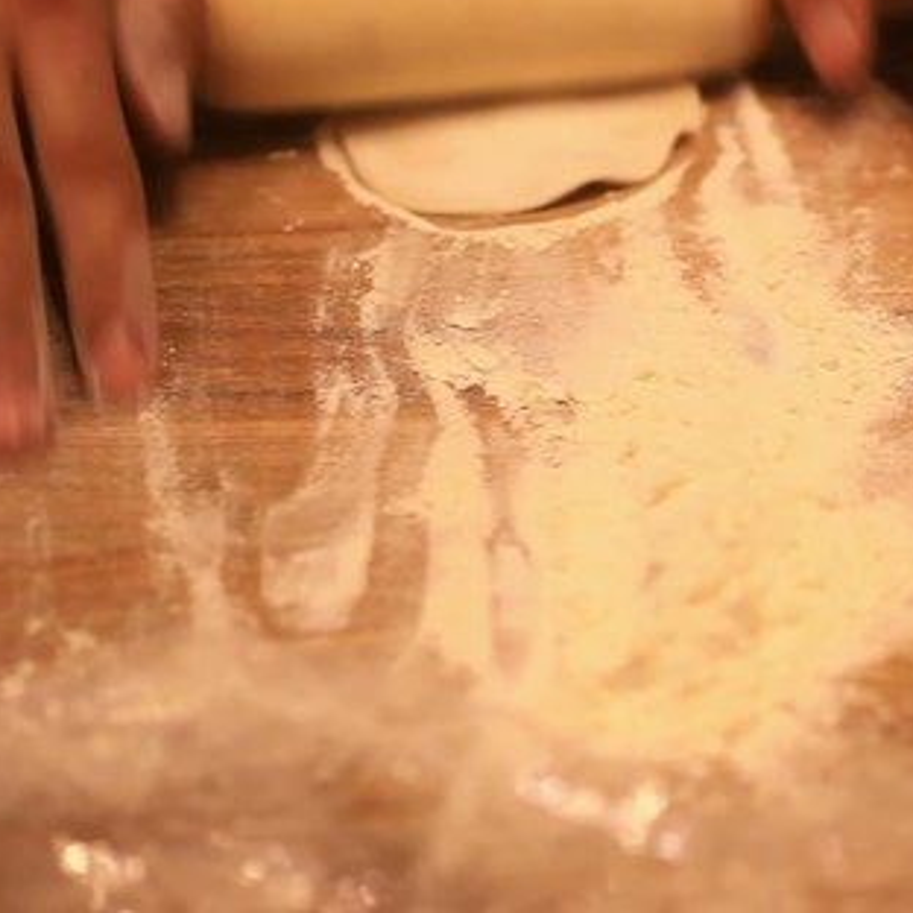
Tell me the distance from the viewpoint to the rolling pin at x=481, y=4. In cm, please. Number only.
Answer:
54.6
